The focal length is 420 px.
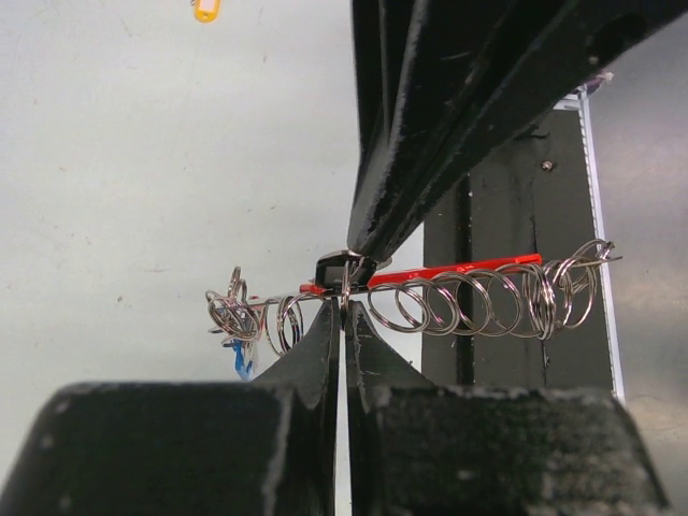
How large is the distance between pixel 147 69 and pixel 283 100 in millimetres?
136

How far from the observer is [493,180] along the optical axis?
39.1 cm

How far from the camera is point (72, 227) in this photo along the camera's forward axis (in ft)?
1.155

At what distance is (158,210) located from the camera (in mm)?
363

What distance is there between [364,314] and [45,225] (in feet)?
1.124

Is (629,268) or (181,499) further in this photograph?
(629,268)

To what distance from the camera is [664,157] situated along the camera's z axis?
1.359 feet

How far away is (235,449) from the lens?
0.104 feet

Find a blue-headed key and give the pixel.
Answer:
(242, 360)

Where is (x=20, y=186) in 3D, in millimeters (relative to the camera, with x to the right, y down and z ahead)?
(-283, -65, 359)

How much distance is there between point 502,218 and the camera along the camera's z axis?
38.0 cm

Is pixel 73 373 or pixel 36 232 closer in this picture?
pixel 73 373

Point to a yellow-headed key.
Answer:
(206, 9)

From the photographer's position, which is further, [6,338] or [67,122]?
[67,122]

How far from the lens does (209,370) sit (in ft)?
1.064

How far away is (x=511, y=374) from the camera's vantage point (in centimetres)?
33.7

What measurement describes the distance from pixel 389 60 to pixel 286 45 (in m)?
0.393

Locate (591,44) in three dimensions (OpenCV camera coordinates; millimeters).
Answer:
(41, -36, 69)

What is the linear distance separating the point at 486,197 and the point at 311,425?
14.67 inches
